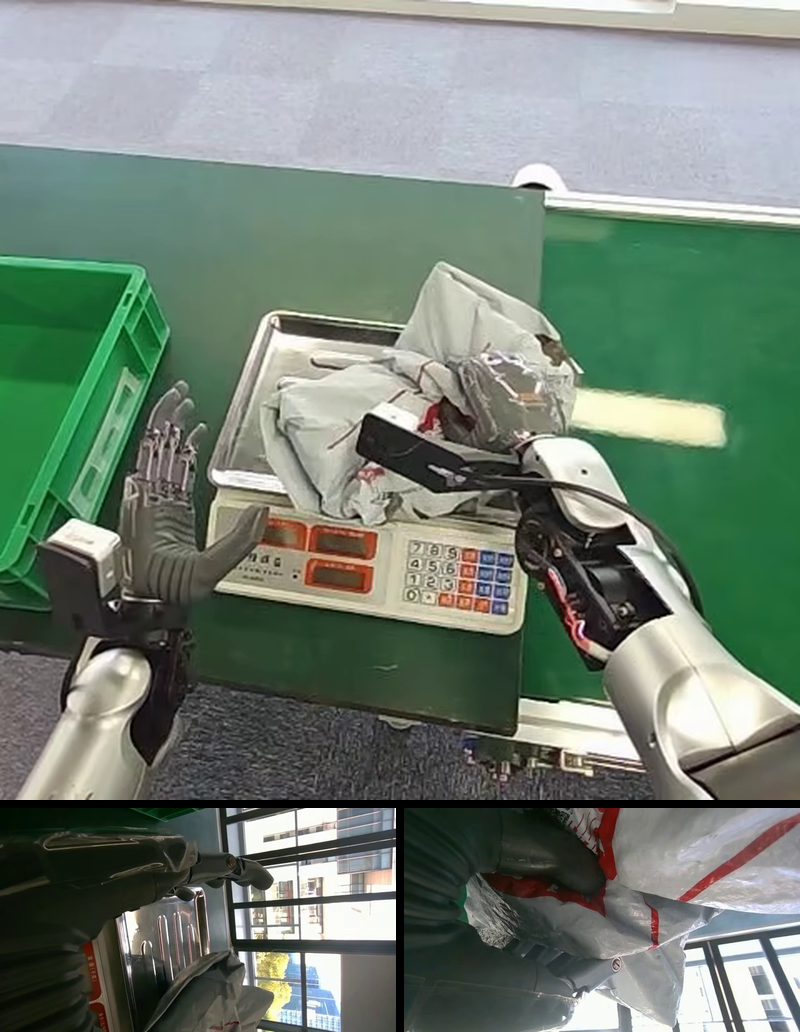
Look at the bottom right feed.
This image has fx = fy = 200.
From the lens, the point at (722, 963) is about six feet away.
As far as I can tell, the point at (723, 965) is six feet from the camera.
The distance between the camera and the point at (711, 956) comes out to six feet.
